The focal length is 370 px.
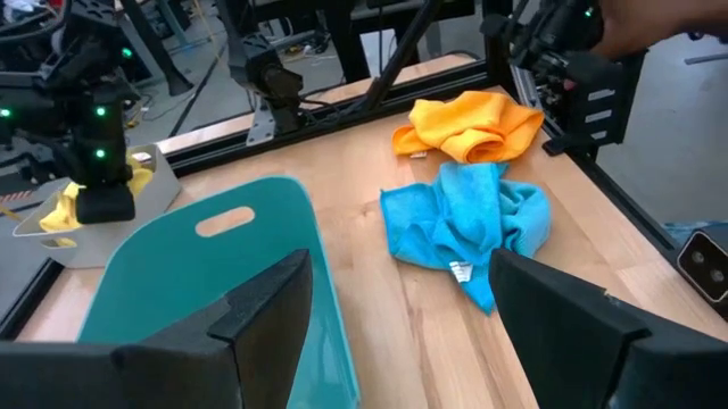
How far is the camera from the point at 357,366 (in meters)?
0.327

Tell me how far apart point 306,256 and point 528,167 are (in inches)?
16.84

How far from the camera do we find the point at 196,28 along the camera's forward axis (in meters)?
5.306

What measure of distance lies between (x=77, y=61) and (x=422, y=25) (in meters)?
0.466

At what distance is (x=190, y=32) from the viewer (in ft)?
17.303

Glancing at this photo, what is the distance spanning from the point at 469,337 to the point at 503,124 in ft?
0.970

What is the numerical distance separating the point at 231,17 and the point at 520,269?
1.898 ft

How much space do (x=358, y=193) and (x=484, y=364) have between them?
278 millimetres

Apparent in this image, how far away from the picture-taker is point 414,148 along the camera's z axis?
53.3cm

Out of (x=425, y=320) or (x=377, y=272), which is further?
(x=377, y=272)

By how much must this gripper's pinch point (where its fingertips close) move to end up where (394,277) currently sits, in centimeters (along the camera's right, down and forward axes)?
(1.8, 5.4, 27.9)

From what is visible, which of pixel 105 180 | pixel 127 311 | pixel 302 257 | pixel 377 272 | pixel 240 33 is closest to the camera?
pixel 302 257

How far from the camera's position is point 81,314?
0.474 m

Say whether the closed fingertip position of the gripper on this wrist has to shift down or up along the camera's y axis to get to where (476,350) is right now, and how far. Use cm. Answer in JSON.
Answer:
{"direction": "down", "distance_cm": 10.1}

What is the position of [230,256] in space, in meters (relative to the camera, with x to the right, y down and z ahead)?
(-0.148, 0.052, 0.398)

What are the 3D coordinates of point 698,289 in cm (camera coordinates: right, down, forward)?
(26.8, 6.5, 29.4)

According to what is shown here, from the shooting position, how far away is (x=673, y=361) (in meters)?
0.049

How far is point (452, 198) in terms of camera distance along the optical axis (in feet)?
1.291

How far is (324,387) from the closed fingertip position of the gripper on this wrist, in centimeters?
25.5

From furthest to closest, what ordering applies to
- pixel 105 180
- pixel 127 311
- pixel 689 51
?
pixel 689 51
pixel 105 180
pixel 127 311

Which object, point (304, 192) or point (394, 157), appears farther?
point (394, 157)

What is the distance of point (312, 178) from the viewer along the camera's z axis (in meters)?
0.565

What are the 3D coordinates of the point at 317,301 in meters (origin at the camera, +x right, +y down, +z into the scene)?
(-0.052, 0.099, 0.389)

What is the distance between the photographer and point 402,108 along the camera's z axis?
642mm

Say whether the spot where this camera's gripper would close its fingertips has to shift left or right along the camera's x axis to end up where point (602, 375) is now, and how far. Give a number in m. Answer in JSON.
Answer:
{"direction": "right", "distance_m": 0.030}

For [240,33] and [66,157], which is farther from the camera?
[240,33]

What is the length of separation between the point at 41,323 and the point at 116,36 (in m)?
0.381
